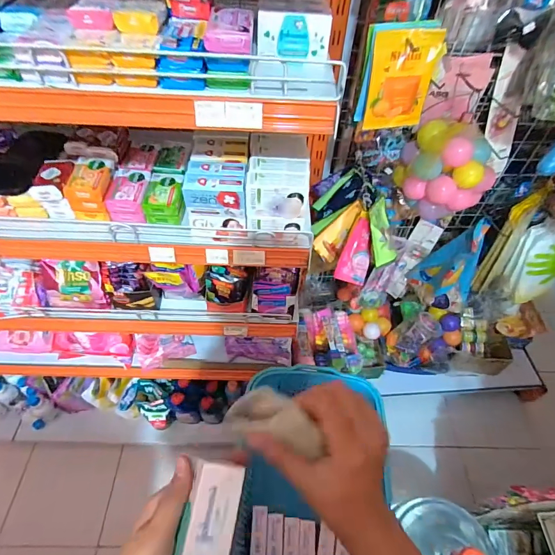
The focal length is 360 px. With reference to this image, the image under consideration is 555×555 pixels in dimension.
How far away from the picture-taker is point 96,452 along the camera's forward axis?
48.91 inches

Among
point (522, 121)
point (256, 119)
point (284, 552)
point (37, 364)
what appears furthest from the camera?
point (37, 364)

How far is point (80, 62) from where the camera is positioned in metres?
0.399

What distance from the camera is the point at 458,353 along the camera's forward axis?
4.033 ft

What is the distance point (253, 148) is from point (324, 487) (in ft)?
1.605

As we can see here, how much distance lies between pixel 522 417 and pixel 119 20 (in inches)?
75.29

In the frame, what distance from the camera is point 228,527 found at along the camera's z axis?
24.2 centimetres

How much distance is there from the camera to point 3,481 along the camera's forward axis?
1183 mm

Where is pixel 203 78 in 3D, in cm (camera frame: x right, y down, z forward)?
(-8.4, -22.6, 41.2)

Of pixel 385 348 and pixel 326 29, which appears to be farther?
pixel 385 348

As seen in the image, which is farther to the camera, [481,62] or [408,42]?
[481,62]

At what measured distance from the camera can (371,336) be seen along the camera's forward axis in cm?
127.0

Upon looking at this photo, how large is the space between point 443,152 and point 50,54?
27.33 inches

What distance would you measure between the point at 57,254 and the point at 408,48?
2.966 ft

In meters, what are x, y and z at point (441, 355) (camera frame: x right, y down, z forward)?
(0.556, 0.263, 1.224)

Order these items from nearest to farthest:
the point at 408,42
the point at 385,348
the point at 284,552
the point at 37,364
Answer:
the point at 408,42 < the point at 284,552 < the point at 37,364 < the point at 385,348

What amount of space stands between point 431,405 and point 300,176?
1131 millimetres

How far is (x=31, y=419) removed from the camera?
1.208 metres

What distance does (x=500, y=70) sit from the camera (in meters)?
0.782

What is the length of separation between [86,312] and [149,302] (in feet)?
0.491

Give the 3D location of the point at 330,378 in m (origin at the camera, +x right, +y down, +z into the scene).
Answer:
(0.118, 0.228, 0.811)

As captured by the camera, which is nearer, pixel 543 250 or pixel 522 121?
pixel 522 121

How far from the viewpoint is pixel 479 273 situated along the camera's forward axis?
42.48 inches
